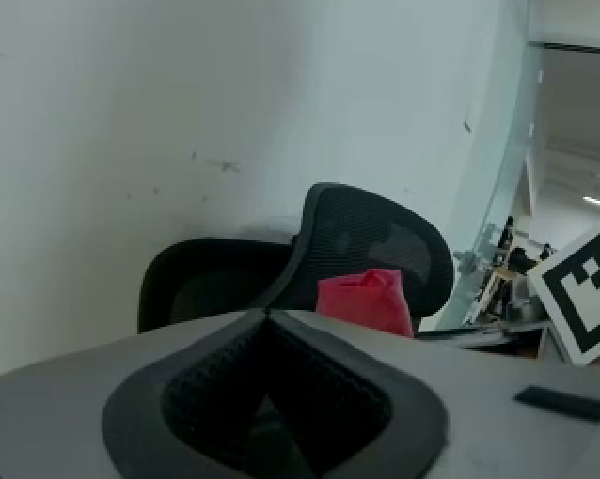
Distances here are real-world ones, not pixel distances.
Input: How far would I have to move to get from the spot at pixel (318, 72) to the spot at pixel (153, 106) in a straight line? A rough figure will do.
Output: About 24cm
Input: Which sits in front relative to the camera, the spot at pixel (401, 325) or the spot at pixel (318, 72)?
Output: The spot at pixel (401, 325)
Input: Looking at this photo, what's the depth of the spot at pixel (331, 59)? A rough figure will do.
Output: About 37cm
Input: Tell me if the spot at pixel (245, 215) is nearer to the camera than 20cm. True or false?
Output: False
